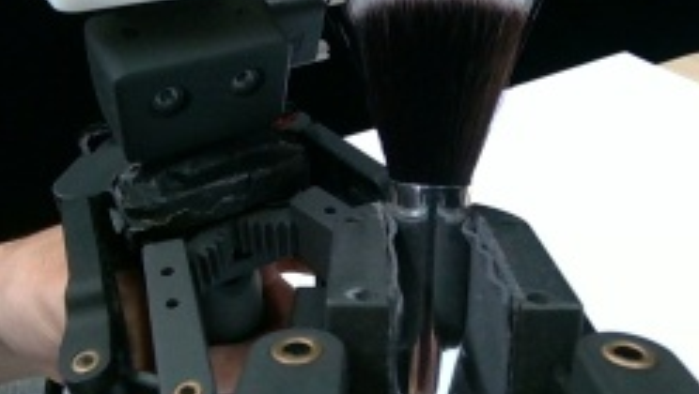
Which is closest to the camera between the makeup brush @ (432, 136) and the point at (207, 83)? Reply in plain English. The makeup brush @ (432, 136) sits closer.
Under 0.23 metres from the camera, the point at (173, 364)? yes
depth from camera for the point at (410, 164)
A rough figure will do. Reply in plain English. 0.08 metres from the camera.
Is the point at (565, 237) less than 0.2 metres out from the lens? no
